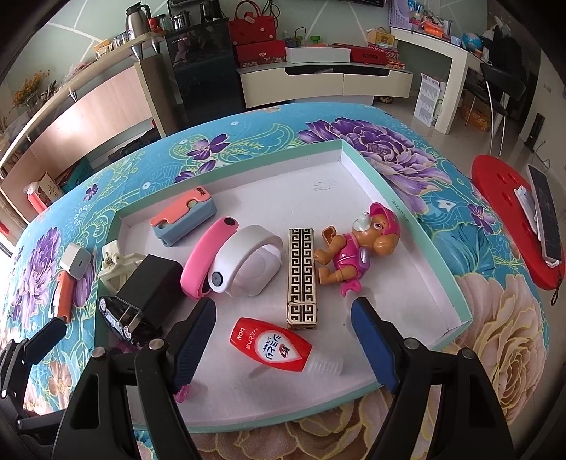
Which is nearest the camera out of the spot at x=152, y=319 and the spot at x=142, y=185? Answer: the spot at x=152, y=319
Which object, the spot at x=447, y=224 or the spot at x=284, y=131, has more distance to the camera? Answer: the spot at x=284, y=131
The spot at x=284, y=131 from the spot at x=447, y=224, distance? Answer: 0.251 m
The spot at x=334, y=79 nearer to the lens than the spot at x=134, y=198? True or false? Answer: false
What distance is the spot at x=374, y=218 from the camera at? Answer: 0.156 m
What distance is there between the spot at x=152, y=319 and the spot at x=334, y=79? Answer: 1.473 m
